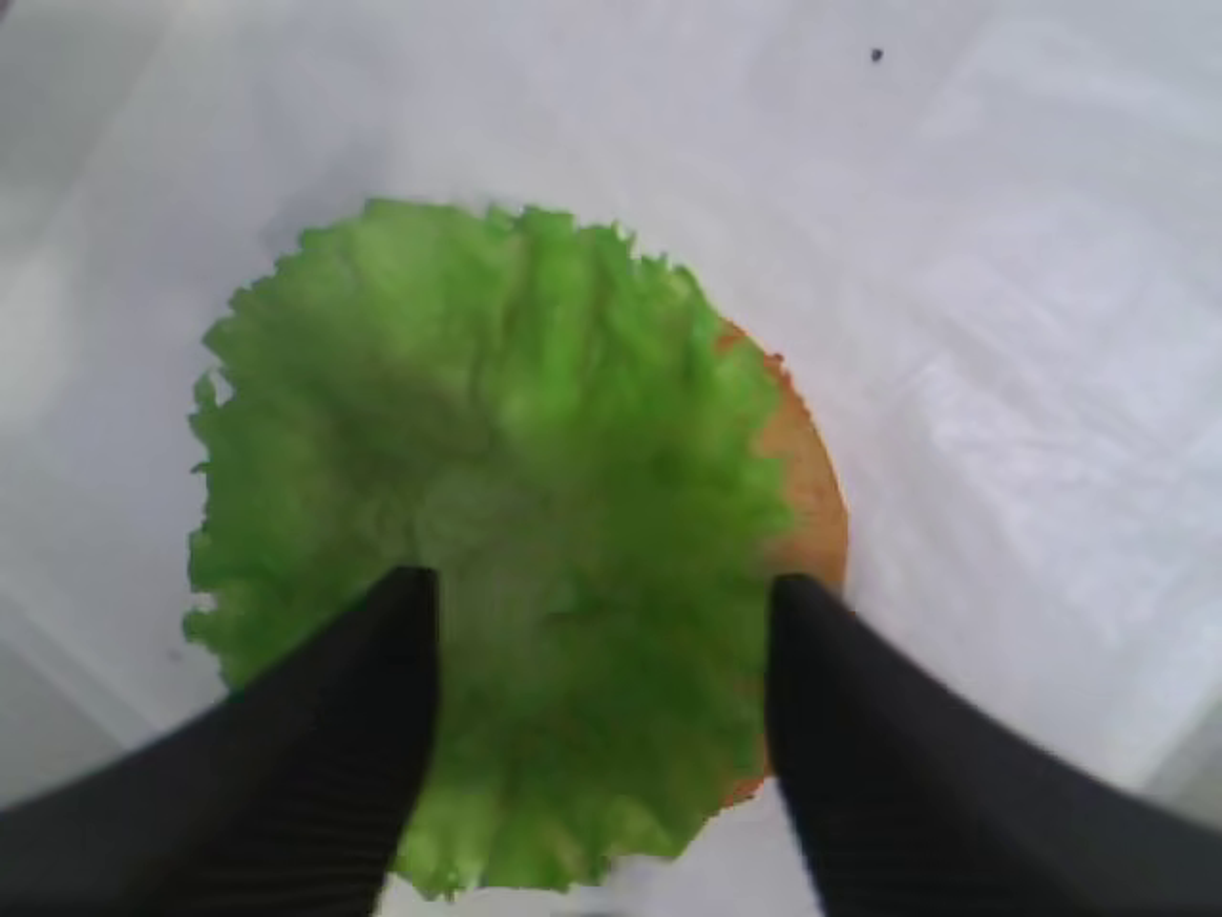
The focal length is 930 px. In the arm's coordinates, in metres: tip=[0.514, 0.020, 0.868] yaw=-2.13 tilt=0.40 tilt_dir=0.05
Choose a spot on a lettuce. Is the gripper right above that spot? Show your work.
Lettuce: at (485, 572)
Spot straight below the gripper: (653, 576)
Error right in the image: about -0.028 m
Error up in the image: about 0.000 m
Image right, in the arm's axes = (cos(yaw), sin(yaw)) = (cos(-2.13), sin(-2.13)) = (-0.531, -0.848)
Image up, in the arm's axes = (-sin(yaw), cos(yaw)) = (0.848, -0.531)
Move = error right * image right + error up * image up = -0.028 * (-0.531, -0.848) + 0.000 * (0.848, -0.531) = (0.015, 0.024) m
Target = tip + move = (0.514, 0.020) + (0.015, 0.024) = (0.529, 0.044) m
Distance to move = sqrt(0.015^2 + 0.024^2) = 0.028 m
Lined up (within 0.02 m)? 0.028 >= 0.02, so no
